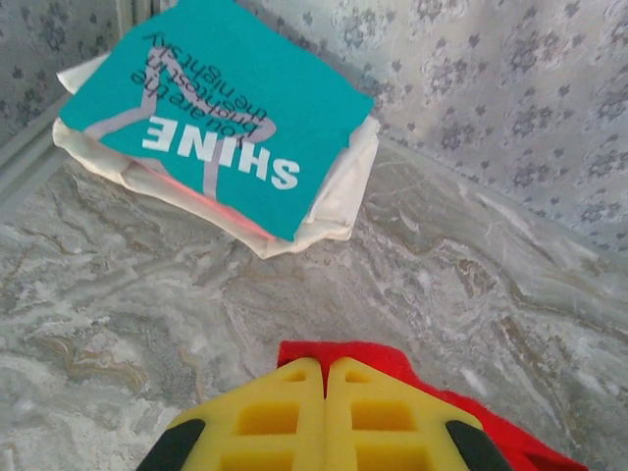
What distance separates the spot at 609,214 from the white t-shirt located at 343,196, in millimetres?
Roughly 391 millimeters.
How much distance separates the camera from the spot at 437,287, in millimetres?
Roughly 410 millimeters.
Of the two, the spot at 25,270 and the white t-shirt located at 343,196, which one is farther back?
The white t-shirt located at 343,196.
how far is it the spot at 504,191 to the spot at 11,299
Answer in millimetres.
Roughly 569 millimeters.
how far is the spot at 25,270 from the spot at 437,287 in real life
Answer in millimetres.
Roughly 371 millimeters.
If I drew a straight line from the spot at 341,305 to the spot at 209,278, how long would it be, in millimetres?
Roughly 124 millimeters.
